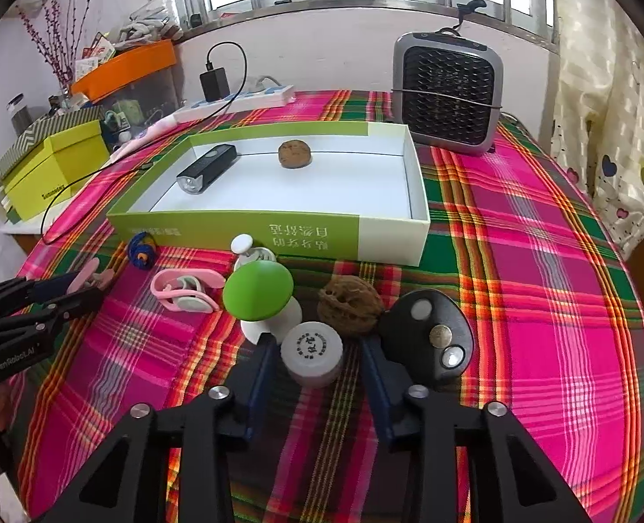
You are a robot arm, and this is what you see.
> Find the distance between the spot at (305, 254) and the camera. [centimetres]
16.2 centimetres from the camera.
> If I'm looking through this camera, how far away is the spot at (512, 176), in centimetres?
22.5 centimetres or so.
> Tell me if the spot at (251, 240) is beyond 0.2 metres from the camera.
no
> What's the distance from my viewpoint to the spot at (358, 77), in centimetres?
Close to 48.4 centimetres.
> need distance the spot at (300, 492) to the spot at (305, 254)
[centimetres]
About 12.8 centimetres.
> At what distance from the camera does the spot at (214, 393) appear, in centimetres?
Looks like 7.2 centimetres.
